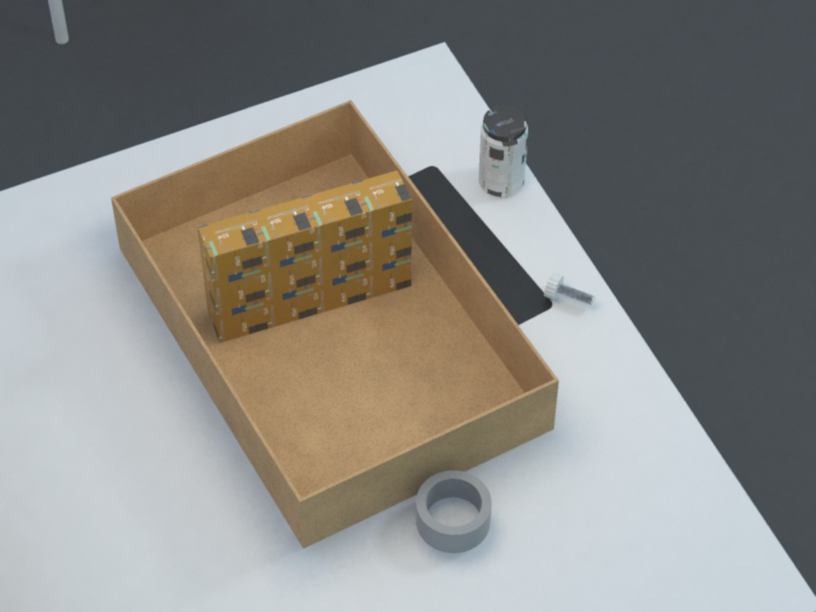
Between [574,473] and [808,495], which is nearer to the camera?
[574,473]

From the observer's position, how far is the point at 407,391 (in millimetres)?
2942

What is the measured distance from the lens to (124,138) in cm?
429.6

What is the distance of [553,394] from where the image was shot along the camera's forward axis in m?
2.833

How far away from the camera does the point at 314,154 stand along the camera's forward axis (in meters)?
3.172

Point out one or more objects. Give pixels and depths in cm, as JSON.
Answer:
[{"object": "box", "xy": [307, 256], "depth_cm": 291.1}, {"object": "bolt", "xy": [559, 287], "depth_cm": 303.0}]

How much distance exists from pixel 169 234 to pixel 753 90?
1714mm

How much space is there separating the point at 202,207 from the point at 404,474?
0.597 metres

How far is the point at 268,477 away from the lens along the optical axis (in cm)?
280.6

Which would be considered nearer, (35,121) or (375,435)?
(375,435)

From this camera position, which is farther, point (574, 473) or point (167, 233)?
point (167, 233)

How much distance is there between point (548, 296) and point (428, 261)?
0.192 metres

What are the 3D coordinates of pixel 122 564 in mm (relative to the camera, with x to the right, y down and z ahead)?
(-385, 349, 2771)

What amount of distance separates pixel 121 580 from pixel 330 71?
1.886m

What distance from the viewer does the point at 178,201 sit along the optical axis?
121.51 inches

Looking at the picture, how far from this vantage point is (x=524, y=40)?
4474 mm

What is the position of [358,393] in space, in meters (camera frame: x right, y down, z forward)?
(-0.071, 0.125, 2.940)

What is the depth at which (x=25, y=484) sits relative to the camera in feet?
9.344
